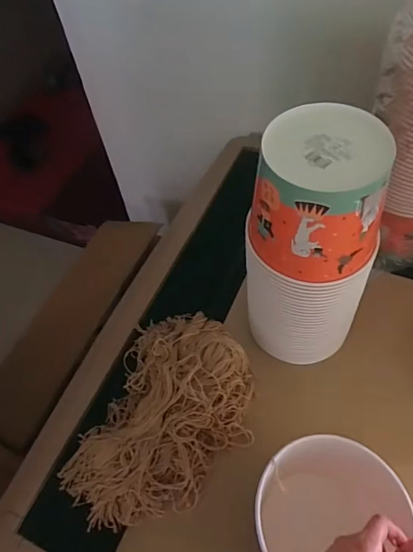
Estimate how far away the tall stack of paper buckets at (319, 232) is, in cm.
54.2
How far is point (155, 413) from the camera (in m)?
0.579
